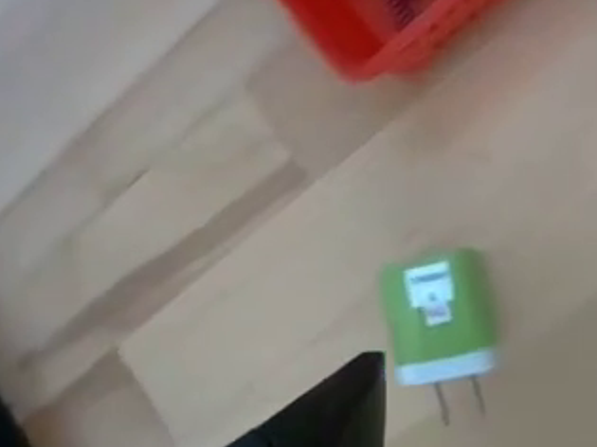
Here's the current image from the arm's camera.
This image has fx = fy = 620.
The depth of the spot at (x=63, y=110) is two hundred seventy-two millimetres.
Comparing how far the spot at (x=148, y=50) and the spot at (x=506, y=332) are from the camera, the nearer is the spot at (x=506, y=332).
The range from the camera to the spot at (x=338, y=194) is two hundred twenty-nine millimetres.
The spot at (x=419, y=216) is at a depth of two hundred eighteen millimetres.
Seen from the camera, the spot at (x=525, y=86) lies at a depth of two hundred seven millimetres.
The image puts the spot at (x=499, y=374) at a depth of two hundred four millimetres.
